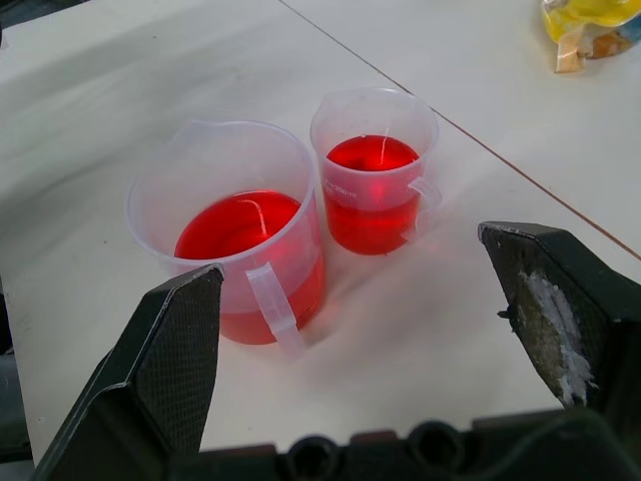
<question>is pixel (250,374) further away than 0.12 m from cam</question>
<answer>Yes</answer>
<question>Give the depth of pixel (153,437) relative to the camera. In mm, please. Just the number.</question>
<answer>64</answer>
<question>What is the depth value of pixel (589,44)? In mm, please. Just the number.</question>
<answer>341</answer>
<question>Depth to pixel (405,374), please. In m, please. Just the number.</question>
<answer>0.227</answer>
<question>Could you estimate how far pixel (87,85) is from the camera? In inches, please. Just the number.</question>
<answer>16.0</answer>
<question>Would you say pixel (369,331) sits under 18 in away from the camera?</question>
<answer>Yes</answer>
